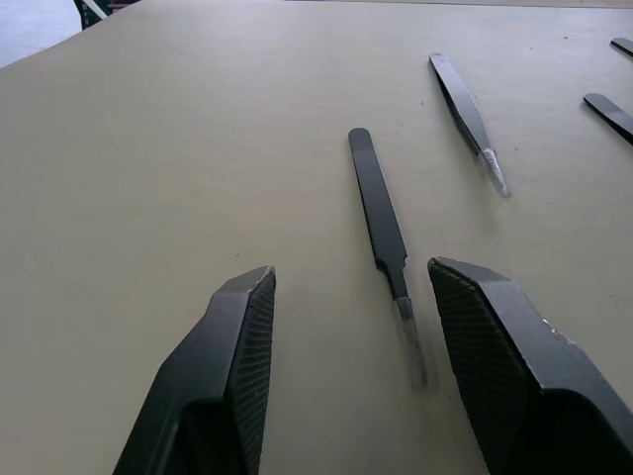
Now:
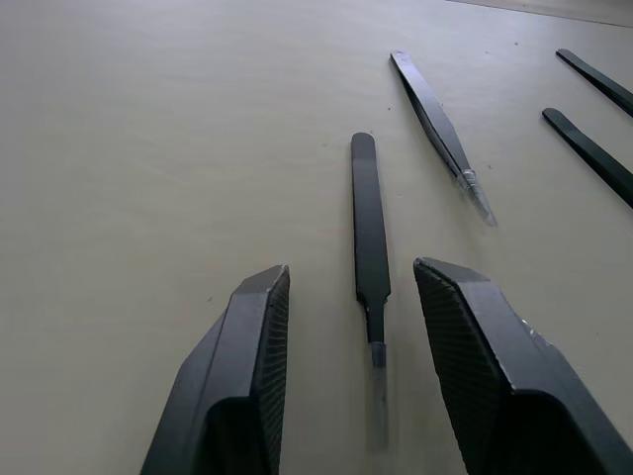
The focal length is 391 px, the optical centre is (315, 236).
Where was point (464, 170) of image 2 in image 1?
[483, 149]
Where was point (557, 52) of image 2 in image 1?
[612, 42]
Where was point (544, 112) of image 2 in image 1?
[585, 97]
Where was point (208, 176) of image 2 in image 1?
[242, 159]
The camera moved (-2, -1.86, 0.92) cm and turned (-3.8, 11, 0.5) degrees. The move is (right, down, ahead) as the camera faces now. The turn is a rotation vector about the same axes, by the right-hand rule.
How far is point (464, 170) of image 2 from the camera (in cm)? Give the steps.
In image 1: (483, 149)
Lens distortion: small
Without the rotation = (483, 149) rotated by (3.8, -11, -0.5) degrees = (401, 126)
Shift in x = 401 - 464 = -63 px
Pixels from centre = 401 - 315 = 86 px
Depth = (focal length * move right - pixels from centre * move ahead) / shift = (391 * (-2) - 86 * 0.92) / (-63) = (-782 - 79.12) / (-63) = -861.12 / (-63) = 13.7 cm
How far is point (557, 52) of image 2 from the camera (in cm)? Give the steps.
In image 1: (612, 42)
Lens distortion: too large to triangulate
Depth ~ 21.7 cm
